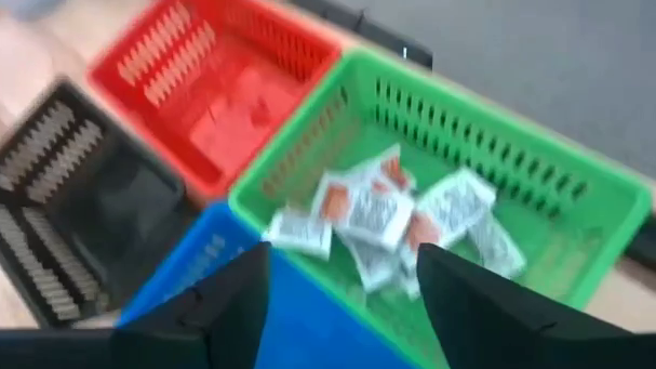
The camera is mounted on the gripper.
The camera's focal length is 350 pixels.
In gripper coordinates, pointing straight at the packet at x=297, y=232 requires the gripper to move down.
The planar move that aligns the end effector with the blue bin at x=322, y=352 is 0.4 centimeters left and 10.1 centimeters down.
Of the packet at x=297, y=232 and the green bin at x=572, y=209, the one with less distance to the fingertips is the packet.
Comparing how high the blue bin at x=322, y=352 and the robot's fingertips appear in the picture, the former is lower.
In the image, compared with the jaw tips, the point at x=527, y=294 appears lower.
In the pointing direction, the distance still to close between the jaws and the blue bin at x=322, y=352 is 6.2 centimeters.
